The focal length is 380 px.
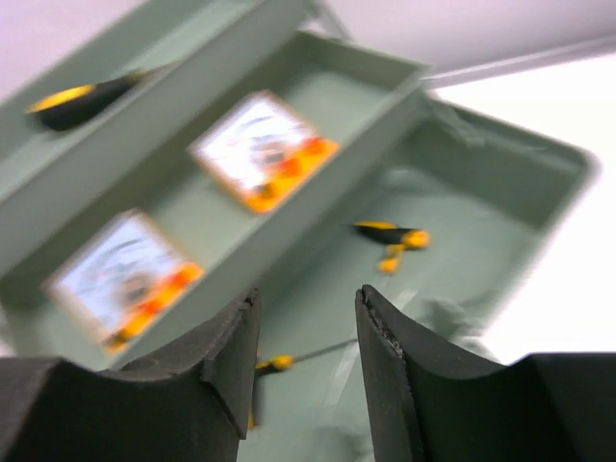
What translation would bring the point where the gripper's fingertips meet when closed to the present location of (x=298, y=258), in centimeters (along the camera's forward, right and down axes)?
(23.7, -0.8, 0.4)

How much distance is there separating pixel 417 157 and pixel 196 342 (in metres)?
0.349

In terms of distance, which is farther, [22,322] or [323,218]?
[323,218]

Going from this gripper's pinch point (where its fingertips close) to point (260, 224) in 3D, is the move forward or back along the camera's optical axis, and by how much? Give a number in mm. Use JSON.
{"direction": "forward", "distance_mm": 104}

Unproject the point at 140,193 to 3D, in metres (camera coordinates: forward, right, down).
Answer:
(0.337, -0.150, -0.033)

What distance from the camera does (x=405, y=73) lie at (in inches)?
12.11

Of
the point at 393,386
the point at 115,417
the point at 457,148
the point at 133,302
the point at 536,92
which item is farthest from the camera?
the point at 536,92

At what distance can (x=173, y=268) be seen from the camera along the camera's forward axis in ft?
0.896

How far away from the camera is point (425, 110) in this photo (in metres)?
0.313

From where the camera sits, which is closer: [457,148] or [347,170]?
[347,170]

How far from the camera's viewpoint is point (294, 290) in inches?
15.69

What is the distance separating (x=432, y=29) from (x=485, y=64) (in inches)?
4.05

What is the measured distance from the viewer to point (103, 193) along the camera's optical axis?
314 mm

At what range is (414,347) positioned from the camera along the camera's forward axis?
8.3 cm

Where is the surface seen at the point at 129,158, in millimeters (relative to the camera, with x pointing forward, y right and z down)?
(291, -138, -56)

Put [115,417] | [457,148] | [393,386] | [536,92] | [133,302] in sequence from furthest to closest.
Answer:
[536,92] > [457,148] > [133,302] > [393,386] > [115,417]

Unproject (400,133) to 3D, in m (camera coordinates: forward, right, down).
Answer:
(0.306, 0.075, -0.080)

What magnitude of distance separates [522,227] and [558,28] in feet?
1.116

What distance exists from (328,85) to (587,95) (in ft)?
1.095

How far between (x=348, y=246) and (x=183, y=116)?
7.97 inches

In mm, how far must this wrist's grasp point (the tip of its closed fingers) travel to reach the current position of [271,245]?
128

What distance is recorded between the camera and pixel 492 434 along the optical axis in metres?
0.043

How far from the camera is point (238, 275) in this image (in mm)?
267

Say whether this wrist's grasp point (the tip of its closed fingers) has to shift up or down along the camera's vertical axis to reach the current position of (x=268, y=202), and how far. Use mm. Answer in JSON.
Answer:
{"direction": "up", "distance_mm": 46}

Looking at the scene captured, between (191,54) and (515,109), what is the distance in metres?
0.397

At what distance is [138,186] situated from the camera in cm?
33.2
